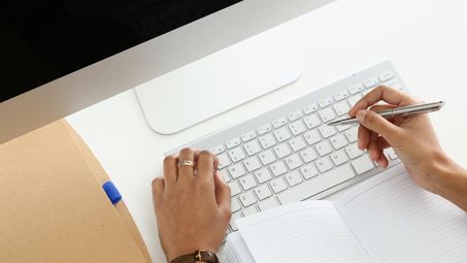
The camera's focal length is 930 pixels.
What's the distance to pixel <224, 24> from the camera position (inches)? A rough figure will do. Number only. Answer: 36
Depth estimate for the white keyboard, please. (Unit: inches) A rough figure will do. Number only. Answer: 41
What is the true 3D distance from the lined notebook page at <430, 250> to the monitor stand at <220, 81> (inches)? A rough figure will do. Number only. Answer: 12
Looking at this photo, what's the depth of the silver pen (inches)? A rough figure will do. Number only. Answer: 41
